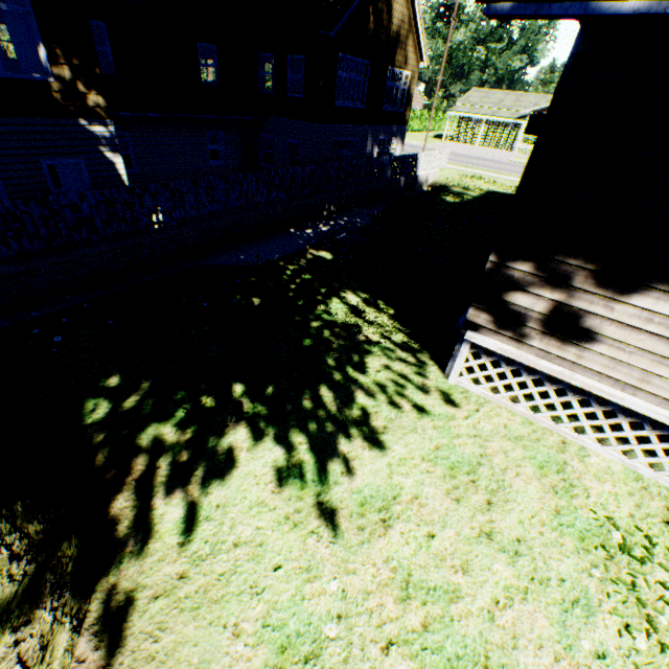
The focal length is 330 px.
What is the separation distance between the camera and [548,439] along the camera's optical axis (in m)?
4.88

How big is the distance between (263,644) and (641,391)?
4.91 meters

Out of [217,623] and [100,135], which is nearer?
[217,623]

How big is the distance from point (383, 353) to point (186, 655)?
15.1ft

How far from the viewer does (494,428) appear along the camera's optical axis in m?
4.96

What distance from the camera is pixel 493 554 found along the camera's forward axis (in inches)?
139

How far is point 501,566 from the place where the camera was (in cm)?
345

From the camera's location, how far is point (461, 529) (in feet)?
12.2

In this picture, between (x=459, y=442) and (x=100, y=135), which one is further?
(x=100, y=135)

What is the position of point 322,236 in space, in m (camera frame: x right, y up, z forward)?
(-0.41, 3.30, 11.28)

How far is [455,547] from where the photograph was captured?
11.6 ft

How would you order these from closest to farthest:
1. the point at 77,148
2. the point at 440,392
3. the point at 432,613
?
the point at 432,613 < the point at 440,392 < the point at 77,148

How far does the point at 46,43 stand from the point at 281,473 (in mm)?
11488

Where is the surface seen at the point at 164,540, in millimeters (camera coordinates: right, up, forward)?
(-1687, -2050, 3322)

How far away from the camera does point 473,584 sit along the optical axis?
10.8ft

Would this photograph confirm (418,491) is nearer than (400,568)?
No

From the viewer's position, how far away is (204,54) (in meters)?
26.0

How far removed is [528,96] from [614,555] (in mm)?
60803

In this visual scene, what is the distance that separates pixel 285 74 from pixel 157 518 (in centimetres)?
1965

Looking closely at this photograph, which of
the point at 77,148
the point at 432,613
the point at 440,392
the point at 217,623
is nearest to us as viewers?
the point at 217,623

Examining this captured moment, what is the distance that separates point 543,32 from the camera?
7681cm

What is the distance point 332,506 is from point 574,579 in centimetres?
255

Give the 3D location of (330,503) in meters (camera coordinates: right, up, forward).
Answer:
(-0.04, -1.92, 3.80)
